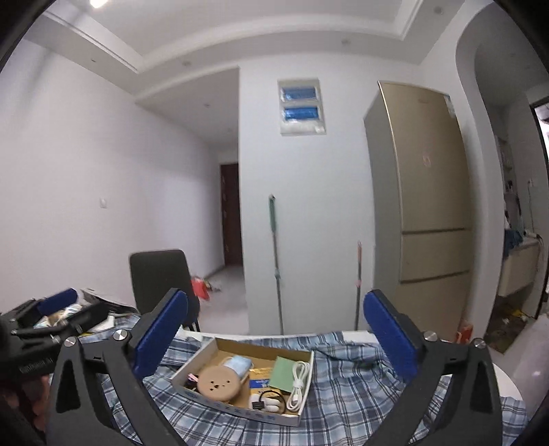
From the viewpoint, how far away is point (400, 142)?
0.836 meters

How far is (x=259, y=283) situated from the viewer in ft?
4.888

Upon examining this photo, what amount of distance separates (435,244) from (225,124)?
3.017 m

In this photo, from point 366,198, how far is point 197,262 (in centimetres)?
274.8

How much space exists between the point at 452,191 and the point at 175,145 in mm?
3102

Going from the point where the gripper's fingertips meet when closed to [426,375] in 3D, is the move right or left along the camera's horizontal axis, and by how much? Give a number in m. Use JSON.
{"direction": "right", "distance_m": 0.051}

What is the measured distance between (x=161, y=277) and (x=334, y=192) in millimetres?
1211

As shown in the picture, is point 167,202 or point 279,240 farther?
point 167,202

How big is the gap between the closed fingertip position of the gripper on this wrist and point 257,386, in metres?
0.312

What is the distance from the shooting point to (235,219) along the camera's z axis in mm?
4223

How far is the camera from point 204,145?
138.66 inches

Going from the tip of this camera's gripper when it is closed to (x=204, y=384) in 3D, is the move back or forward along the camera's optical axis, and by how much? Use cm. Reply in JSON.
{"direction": "forward", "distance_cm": 15.8}

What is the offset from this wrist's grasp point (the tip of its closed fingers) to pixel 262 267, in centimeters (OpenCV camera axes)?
(-8.0, 23.2, 135.2)

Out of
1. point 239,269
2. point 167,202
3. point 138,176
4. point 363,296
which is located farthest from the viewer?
point 239,269

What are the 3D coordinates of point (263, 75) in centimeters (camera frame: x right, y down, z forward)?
(-8.0, -125.4, 139.4)

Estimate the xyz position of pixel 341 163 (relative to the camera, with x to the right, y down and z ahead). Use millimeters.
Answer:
(475, -456, 1361)

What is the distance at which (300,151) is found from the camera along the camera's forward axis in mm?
1403

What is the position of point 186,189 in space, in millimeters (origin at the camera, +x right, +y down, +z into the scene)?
(-1312, -598, 2957)

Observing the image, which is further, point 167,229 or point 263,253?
point 167,229

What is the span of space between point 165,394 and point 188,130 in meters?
3.425

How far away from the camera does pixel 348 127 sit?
1.330 meters

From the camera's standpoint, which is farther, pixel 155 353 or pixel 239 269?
pixel 239 269

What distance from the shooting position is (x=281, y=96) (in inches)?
54.54

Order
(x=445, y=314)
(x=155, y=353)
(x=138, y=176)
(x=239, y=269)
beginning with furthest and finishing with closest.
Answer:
1. (x=239, y=269)
2. (x=138, y=176)
3. (x=445, y=314)
4. (x=155, y=353)

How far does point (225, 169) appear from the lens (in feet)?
13.823

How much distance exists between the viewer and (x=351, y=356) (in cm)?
36.0

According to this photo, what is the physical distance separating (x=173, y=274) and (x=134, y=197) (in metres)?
1.350
